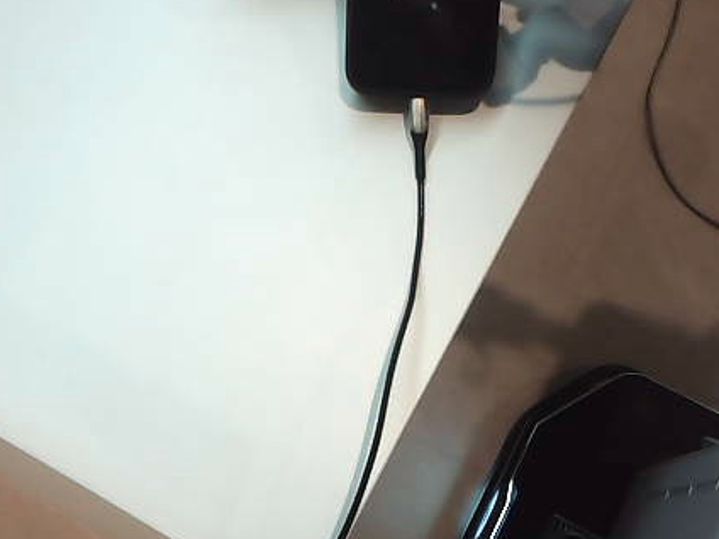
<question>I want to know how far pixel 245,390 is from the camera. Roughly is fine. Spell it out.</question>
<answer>Three hundred ninety-six millimetres.</answer>
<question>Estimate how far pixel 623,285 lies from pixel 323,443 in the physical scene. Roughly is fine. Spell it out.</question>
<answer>Nine hundred sixteen millimetres.</answer>
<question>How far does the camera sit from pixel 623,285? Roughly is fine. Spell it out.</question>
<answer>One thousand one hundred ninety-nine millimetres.</answer>
